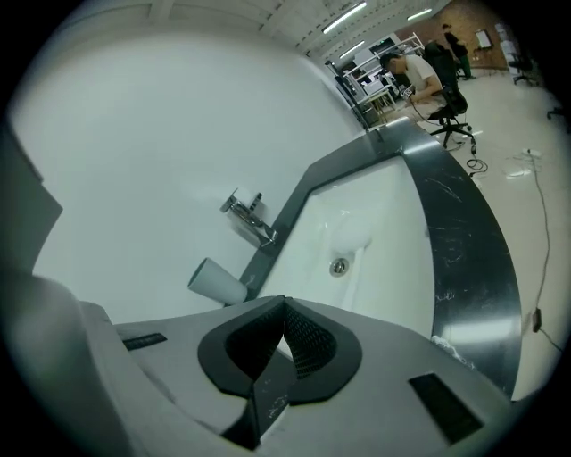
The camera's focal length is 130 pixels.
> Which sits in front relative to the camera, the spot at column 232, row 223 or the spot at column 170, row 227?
The spot at column 170, row 227
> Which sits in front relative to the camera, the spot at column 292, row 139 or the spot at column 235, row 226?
The spot at column 235, row 226
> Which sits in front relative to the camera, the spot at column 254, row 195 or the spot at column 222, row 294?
The spot at column 222, row 294
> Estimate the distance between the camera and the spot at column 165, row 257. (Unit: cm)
29 centimeters
